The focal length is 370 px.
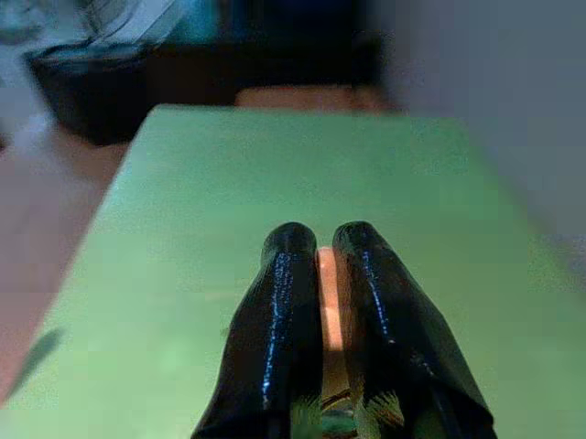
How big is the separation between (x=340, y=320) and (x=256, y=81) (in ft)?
2.641

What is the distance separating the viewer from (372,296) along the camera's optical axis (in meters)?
0.066

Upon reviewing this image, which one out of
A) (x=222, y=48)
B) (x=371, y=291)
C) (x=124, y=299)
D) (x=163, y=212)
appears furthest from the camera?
(x=222, y=48)

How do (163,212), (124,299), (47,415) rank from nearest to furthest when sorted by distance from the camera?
(47,415), (124,299), (163,212)

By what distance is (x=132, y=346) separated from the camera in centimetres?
25.8

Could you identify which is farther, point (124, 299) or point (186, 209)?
point (186, 209)

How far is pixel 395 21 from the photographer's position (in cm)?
75.0

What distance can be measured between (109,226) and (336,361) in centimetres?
32.2

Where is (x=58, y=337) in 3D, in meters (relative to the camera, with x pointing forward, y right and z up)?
(0.261, -0.166, -0.085)

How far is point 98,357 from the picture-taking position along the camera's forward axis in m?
0.251

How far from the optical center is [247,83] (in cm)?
81.4

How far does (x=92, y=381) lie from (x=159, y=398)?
4.7 centimetres

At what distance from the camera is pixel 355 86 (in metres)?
0.823

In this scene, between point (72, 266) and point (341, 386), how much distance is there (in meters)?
0.301

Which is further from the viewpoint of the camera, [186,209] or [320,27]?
[320,27]

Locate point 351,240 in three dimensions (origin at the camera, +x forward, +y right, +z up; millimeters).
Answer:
(84, 13, -5)

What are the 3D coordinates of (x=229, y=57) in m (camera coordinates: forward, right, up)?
(0.782, -0.134, 0.337)

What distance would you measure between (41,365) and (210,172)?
23.1 cm

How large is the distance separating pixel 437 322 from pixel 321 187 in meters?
0.332

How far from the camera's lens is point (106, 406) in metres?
0.229

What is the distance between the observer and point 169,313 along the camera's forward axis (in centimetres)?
27.7

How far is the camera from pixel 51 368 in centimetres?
24.5
